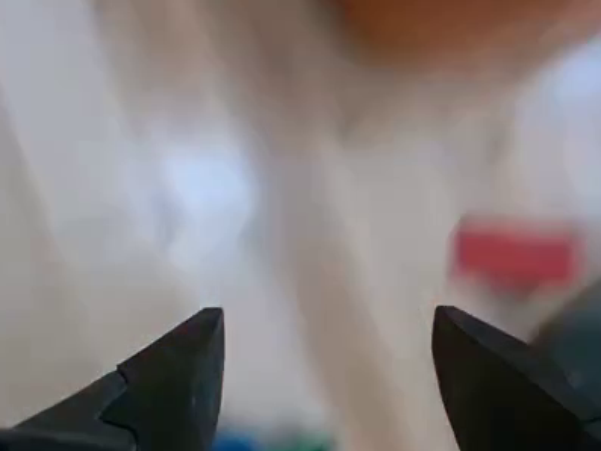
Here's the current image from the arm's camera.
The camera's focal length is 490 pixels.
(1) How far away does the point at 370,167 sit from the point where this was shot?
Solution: 24.7 centimeters.
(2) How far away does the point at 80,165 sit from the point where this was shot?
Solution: 19.3 centimeters.
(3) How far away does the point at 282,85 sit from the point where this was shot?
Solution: 23.2 centimeters.
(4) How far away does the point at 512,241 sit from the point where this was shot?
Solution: 27.2 centimeters.
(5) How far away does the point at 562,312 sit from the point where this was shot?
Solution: 27.9 centimeters.
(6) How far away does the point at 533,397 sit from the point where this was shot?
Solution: 6.8 centimeters.
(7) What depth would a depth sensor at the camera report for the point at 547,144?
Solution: That's 29.9 centimeters.
